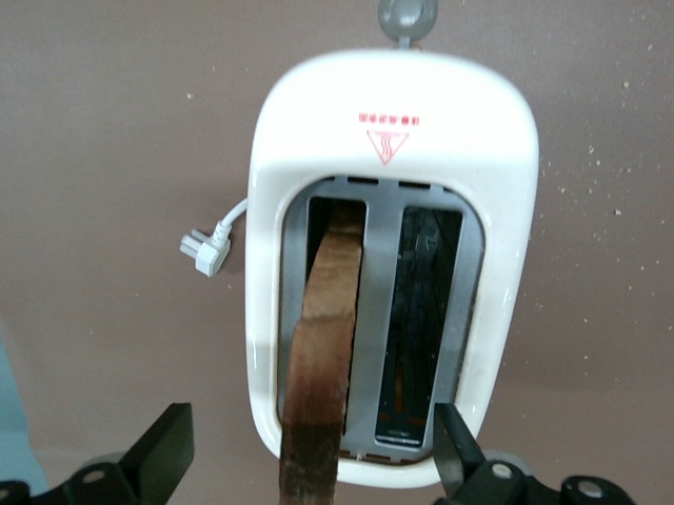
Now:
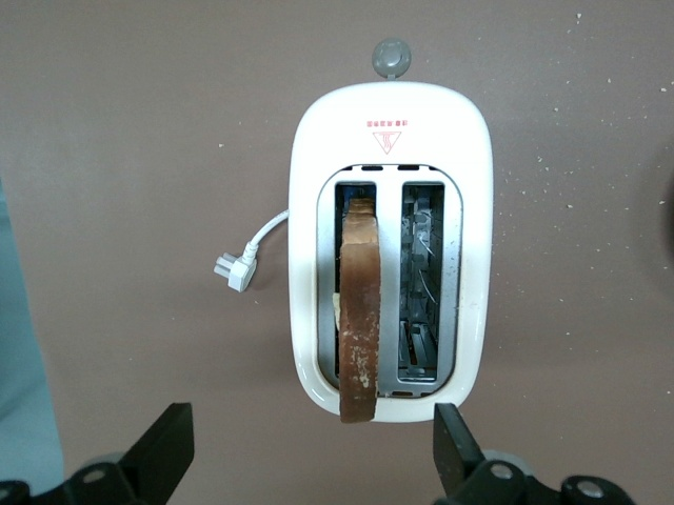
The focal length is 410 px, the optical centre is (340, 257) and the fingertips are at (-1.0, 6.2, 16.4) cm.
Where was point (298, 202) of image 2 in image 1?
[257, 218]
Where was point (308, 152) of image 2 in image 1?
[273, 147]
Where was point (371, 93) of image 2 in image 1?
[371, 66]
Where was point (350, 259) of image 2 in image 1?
[303, 356]
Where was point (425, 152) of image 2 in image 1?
[441, 165]
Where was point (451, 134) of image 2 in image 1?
[481, 142]
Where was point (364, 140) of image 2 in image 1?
[355, 141]
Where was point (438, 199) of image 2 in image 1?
[452, 223]
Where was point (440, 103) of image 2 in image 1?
[471, 90]
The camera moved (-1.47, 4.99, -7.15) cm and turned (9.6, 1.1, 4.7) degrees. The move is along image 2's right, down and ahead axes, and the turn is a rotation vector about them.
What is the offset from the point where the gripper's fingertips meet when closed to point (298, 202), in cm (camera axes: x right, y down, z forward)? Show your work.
Match in image 1: (257, 218)
Lens distortion: small
Corrected for the turn = (257, 218) rotated by (-9.6, -1.1, -4.7) degrees = (249, 294)
Disparity in y = 294 − 202 = 92 px
Pixels from centre = 294 − 257 = 37 px
Depth = (focal length × move down − pixels from centre × move ahead) / disparity = (410 × 4.99 − 37 × (-7.15)) / 92 = (2045.9 − (-264.55)) / 92 = 2310.45 / 92 = 25.1 cm
Right of the camera = (x − centre x) × depth / focal length = (298 − 340) × 25.1 / 410 = -2.6 cm
Down from the camera = (y − centre y) × depth / focal length = (202 − 257) × 25.1 / 410 = -3.4 cm
Offset = (right, down, depth) − fingertips = (-2.6, -3.4, 25.1) − (-1.0, 6.2, 16.4) = (-1.6, -9.6, 8.7) cm
Would closing now pinch that exact spot? no
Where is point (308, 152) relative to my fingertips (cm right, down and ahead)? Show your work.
Match in image 1: (273, 147)
Lens distortion: small
Corrected for the turn = (273, 147) rotated by (-9.6, -1.1, -4.7) degrees = (261, 224)
Disparity in y = 224 − 152 = 72 px
Pixels from centre = 224 − 257 = -33 px
Depth = (focal length × move down − pixels from centre × move ahead) / disparity = (410 × 4.99 − (-33) × (-7.15)) / 72 = (2045.9 − 235.95) / 72 = 1809.95 / 72 = 25.1 cm
Right of the camera = (x − centre x) × depth / focal length = (308 − 340) × 25.1 / 410 = -2.0 cm
Down from the camera = (y − centre y) × depth / focal length = (152 − 257) × 25.1 / 410 = -6.4 cm
Offset = (right, down, depth) − fingertips = (-2.0, -6.4, 25.1) − (-1.0, 6.2, 16.4) = (-1.0, -12.6, 8.7) cm
Would closing now pinch that exact spot? no
